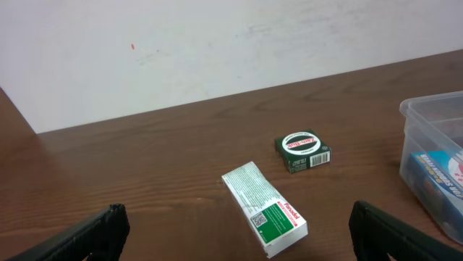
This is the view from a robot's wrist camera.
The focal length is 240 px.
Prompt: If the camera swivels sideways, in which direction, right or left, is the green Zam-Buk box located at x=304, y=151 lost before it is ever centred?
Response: Left.

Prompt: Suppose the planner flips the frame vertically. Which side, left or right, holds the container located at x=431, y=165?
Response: Right.

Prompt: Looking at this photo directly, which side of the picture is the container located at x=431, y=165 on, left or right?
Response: Right.

